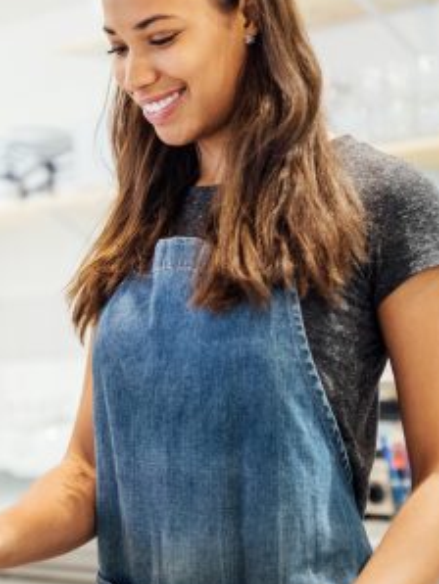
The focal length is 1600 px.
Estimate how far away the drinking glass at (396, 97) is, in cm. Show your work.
Edge pixels: (397, 63), (399, 141)
Actual span ≈ 15.2 cm
Apparent span = √((399 − 397)² + (141 − 63)²) = 78 px
Depth = focal length × actual span / apparent span = 1600 × 15.2 / 78 = 311.8 cm
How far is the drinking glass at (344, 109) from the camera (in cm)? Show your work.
Edge pixels: (347, 78), (356, 137)
Actual span ≈ 11.8 cm
Apparent span = √((356 − 347)² + (137 − 78)²) = 60 px
Depth = focal length × actual span / apparent span = 1600 × 11.8 / 60 = 314.7 cm
